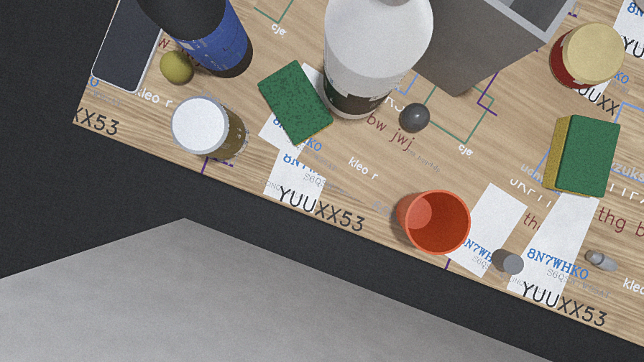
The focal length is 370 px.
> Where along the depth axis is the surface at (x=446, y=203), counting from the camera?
About 467 millimeters from the camera.
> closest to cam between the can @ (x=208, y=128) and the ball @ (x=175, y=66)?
The can is the nearer one.
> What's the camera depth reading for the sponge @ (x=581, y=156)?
Around 495 millimeters.
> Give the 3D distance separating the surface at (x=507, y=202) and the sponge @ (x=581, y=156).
Estimated: 110 millimeters.
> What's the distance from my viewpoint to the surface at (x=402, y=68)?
I'd say 293 millimeters.
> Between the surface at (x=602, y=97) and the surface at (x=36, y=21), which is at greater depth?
The surface at (x=36, y=21) is the more distant one.
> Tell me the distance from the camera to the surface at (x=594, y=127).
Roughly 494 millimeters from the viewpoint.
